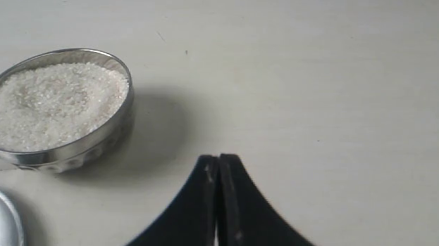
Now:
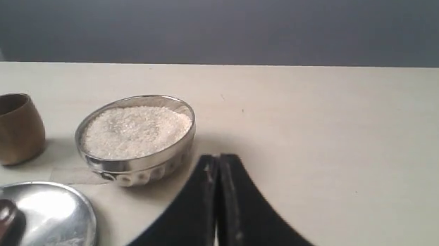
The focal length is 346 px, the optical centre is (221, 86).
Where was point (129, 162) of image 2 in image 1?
[53, 151]
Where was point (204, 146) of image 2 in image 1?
[146, 103]
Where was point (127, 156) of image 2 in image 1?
[48, 142]
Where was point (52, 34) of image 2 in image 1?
out of view
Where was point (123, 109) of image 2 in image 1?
[34, 72]
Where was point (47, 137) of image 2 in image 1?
out of view
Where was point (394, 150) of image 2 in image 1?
[351, 88]
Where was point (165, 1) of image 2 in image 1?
out of view
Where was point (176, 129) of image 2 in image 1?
[109, 95]
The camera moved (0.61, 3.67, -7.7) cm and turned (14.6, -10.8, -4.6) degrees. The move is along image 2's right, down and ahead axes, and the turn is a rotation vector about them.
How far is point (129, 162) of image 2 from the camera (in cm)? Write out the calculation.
Same point in image 1: (53, 151)
Lens distortion: small
With the camera's turn undone = (53, 151) rotated by (-14.6, 10.8, 4.6) degrees = (110, 229)
Parallax in y = 229 - 162 = 67 px
Pixels from centre = 229 - 86 = 143 px
Depth = (focal length * move down - pixels from centre * move ahead) / parallax = (346 * 3.67 - 143 * (-7.7)) / 67 = (1269.82 - (-1101.1)) / 67 = 2370.92 / 67 = 35.4 cm
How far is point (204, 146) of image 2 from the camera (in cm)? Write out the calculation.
Same point in image 1: (146, 103)
Lens distortion: small
With the camera's turn undone = (146, 103) rotated by (-14.6, 10.8, 4.6) degrees = (206, 189)
Parallax in y = 189 - 146 = 43 px
Pixels from centre = 189 - 86 = 103 px
Depth = (focal length * move down - pixels from centre * move ahead) / parallax = (346 * 3.67 - 103 * (-7.7)) / 43 = (1269.82 - (-793.1)) / 43 = 2062.92 / 43 = 48.0 cm
